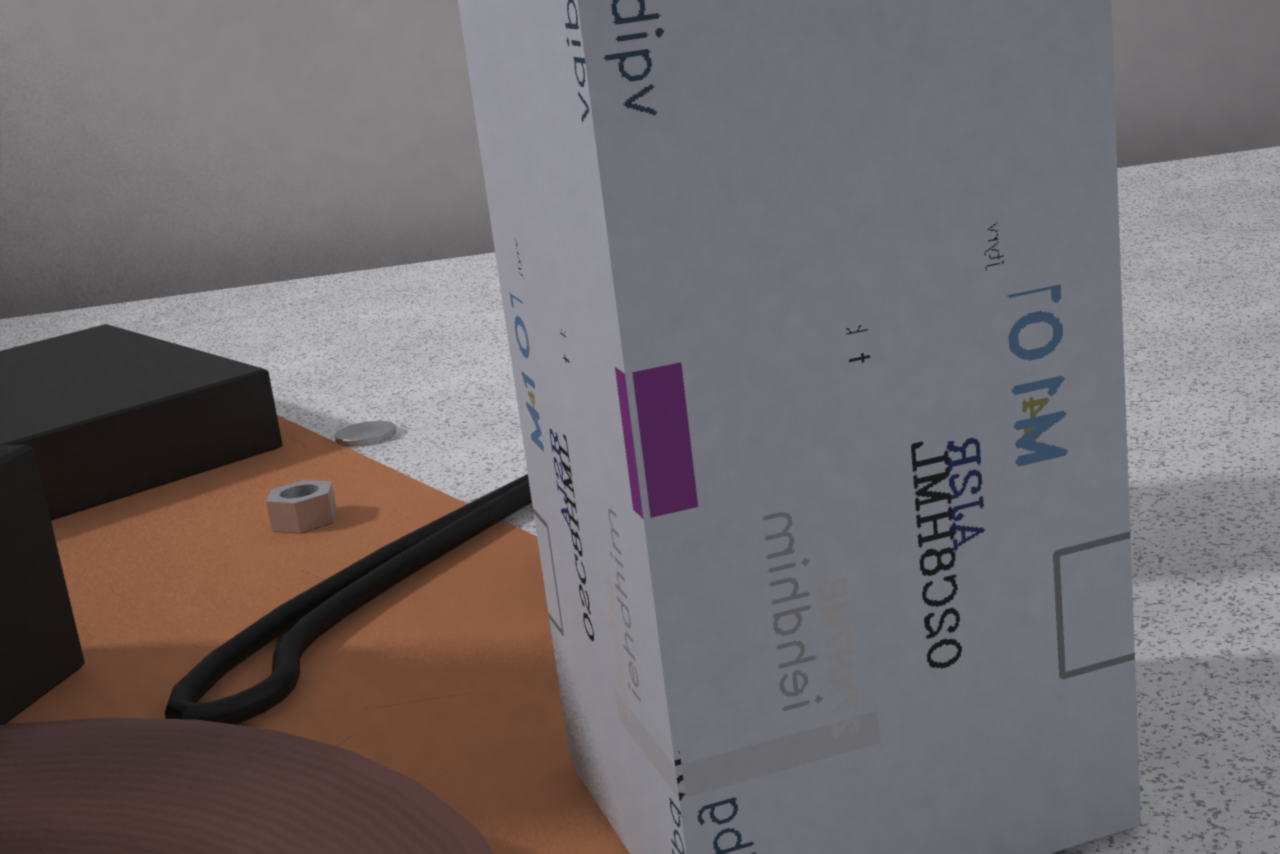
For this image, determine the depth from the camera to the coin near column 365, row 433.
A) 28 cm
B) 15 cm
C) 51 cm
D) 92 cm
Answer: C)
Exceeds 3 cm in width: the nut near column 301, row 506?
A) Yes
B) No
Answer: B)
